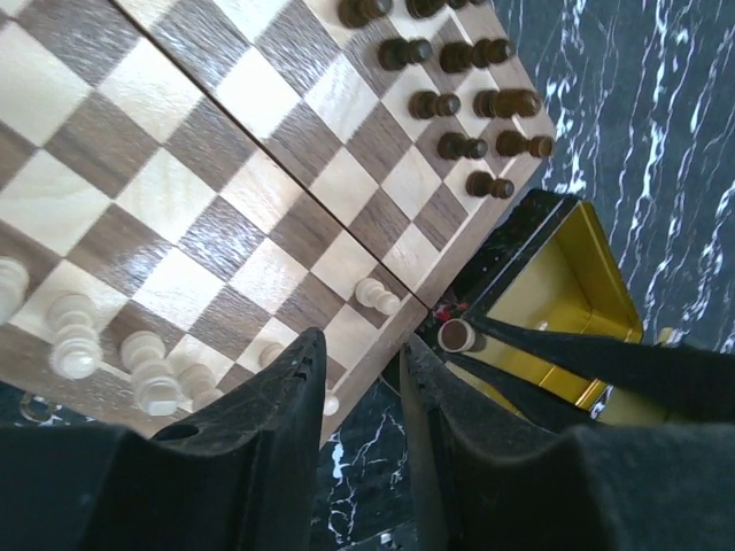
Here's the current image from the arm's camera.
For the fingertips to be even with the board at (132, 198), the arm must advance 7.4 cm.
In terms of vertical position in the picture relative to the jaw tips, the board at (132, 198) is further up.
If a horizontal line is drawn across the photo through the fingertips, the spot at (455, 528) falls below it.
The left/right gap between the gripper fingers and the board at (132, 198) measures 9.5 cm left.
